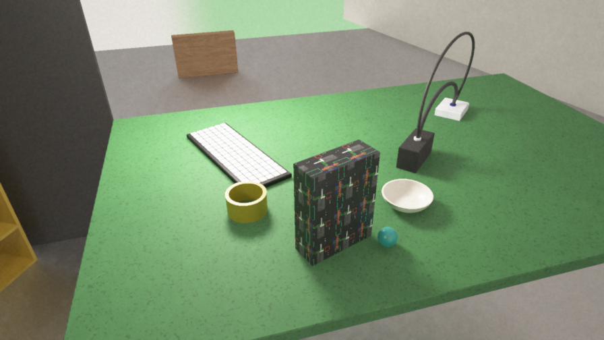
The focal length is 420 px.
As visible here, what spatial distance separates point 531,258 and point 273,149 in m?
0.681

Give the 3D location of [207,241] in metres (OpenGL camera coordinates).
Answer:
(-0.194, -0.148, -0.863)

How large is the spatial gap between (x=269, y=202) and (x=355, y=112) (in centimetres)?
53.9

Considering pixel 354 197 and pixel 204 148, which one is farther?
pixel 204 148

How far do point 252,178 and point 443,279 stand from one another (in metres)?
0.495

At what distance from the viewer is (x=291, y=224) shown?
908 millimetres

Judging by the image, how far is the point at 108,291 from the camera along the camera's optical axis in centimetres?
75.7

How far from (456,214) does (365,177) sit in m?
0.288

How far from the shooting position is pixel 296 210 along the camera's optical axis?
30.84 inches

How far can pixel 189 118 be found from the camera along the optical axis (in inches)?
53.22

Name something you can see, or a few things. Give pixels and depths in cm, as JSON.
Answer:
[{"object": "bowl", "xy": [407, 195], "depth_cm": 98.5}, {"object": "keyboard", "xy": [238, 156], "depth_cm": 111.7}, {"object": "ball", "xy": [387, 237], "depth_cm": 82.2}]

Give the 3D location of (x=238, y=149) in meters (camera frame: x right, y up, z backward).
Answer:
(-0.173, 0.056, -1.148)

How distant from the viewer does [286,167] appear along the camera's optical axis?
3.606ft

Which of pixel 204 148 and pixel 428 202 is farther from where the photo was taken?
pixel 204 148

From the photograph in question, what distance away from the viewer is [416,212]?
917 mm

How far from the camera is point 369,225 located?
0.853 metres

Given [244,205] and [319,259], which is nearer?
[319,259]

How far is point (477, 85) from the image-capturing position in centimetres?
156.7
